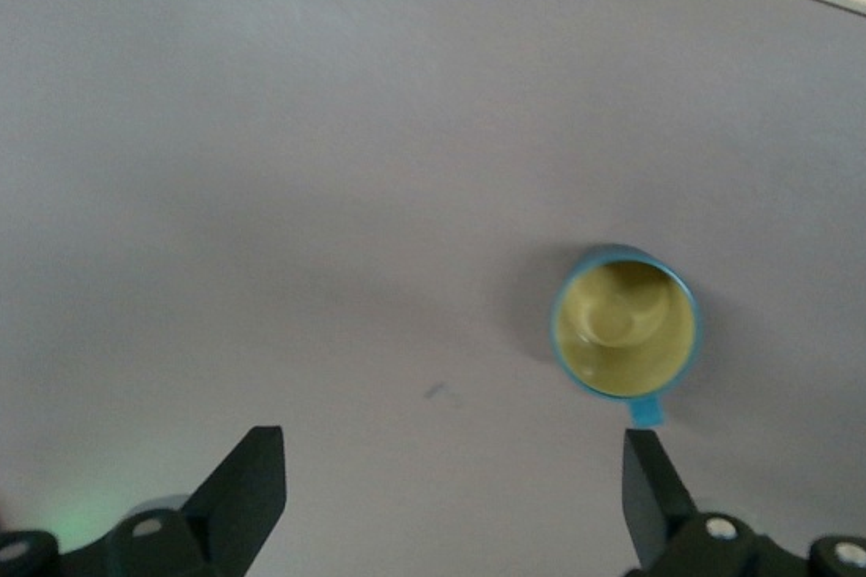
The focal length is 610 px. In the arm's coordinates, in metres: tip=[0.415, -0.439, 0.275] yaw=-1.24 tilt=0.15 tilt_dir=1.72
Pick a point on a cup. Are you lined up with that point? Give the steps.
Cup: pixel (624, 319)
Going straight down, the gripper lands at: (536, 297)
Error right in the picture ≈ 0.062 m
Error up in the picture ≈ -0.015 m
Picture right, in the arm's axes = (cos(yaw), sin(yaw)) = (cos(-1.24), sin(-1.24)) = (0.325, -0.946)
Picture up, in the arm's axes = (-sin(yaw), cos(yaw)) = (0.946, 0.325)
Move = error right × picture right + error up × picture up = 0.062 × (0.325, -0.946) + (-0.015) × (0.946, 0.325) = (0.006, -0.064) m
New position = tip + move = (0.415, -0.439) + (0.006, -0.064) = (0.421, -0.503) m
Distance to move = √(0.006² + (-0.064)²) = 0.064 m
Lined up (within 0.02 m)? 0.064 ≥ 0.02, so no
